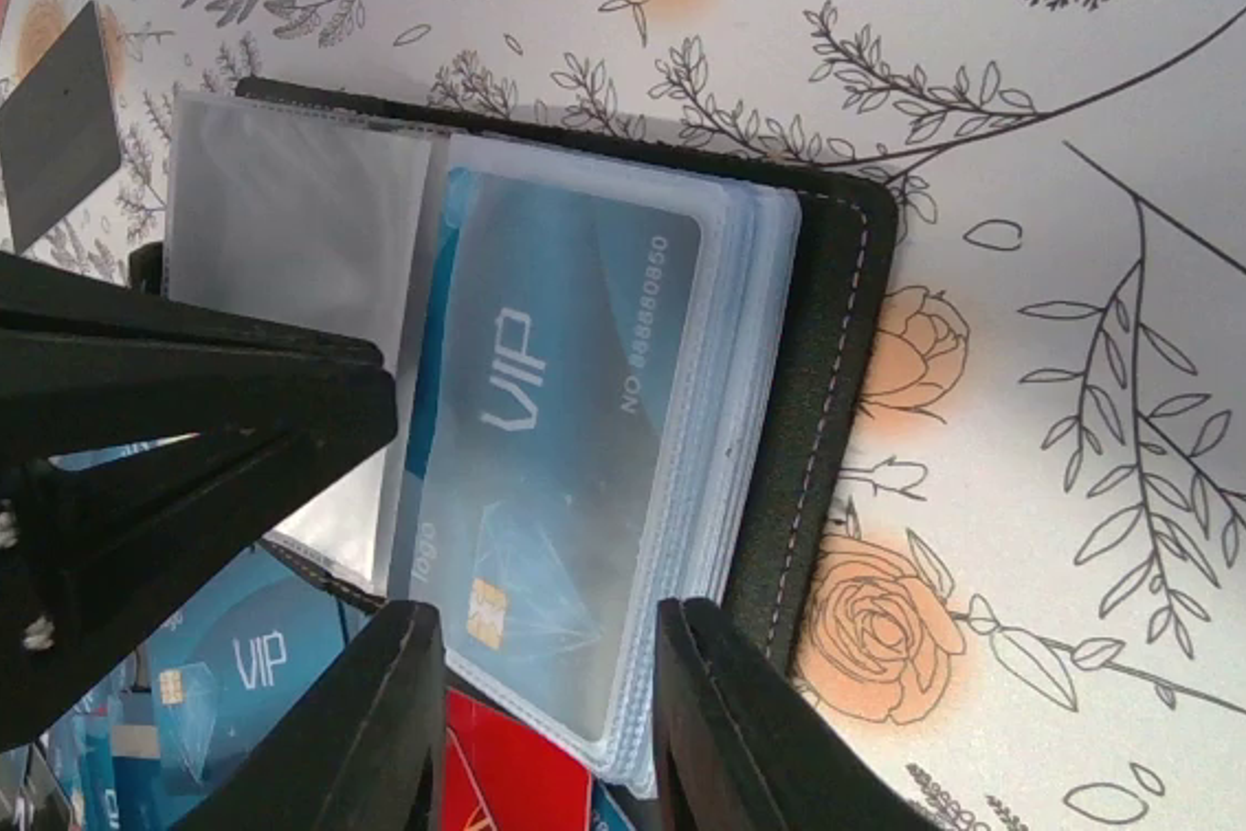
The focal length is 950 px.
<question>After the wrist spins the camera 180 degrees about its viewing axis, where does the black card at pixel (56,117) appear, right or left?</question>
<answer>Right.</answer>
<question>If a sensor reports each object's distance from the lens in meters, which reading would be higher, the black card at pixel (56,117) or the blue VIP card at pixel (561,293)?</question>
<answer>The black card.</answer>
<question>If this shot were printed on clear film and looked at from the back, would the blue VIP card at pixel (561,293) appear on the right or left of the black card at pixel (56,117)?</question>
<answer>Left.</answer>
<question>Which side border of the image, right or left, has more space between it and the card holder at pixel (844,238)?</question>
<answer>Left.</answer>
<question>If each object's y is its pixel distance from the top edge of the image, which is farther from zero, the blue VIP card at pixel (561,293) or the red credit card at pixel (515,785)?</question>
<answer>The red credit card.</answer>
